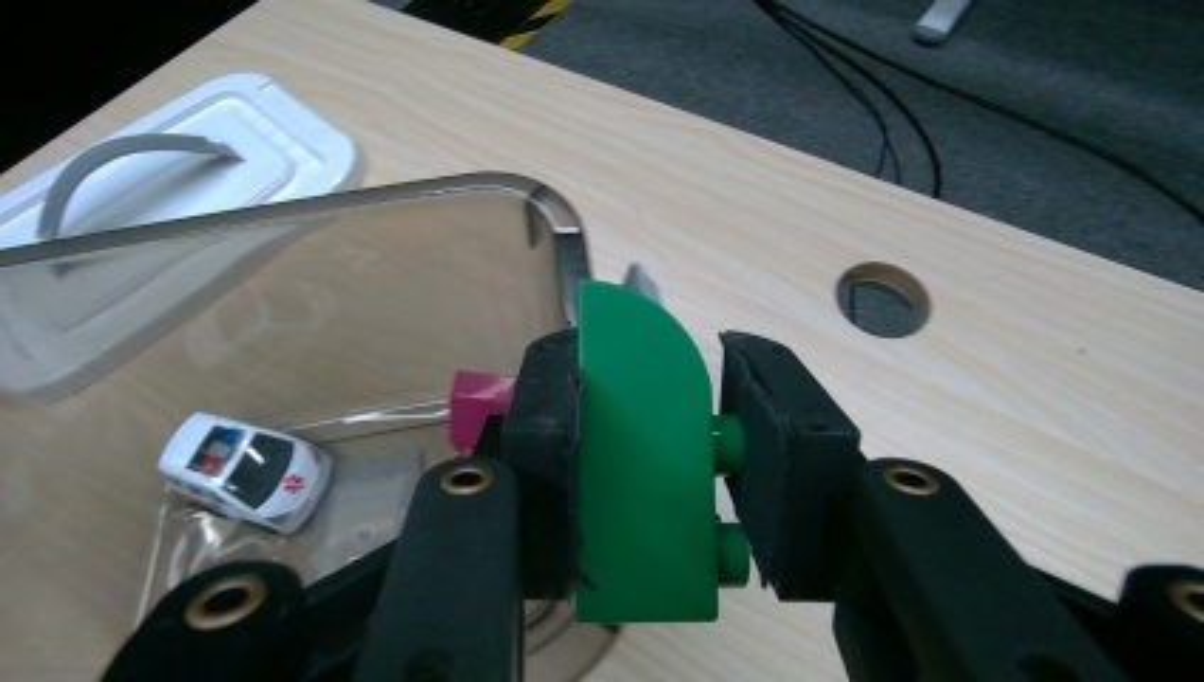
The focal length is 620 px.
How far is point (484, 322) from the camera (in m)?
0.27
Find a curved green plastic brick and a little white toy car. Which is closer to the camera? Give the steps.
Curved green plastic brick: pixel (646, 467), depth ≈ 8.7 cm
Little white toy car: pixel (254, 473), depth ≈ 26.2 cm
Depths: 8.7 < 26.2
Closer to the camera: curved green plastic brick
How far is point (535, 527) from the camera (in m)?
0.08
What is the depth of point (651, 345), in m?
0.09
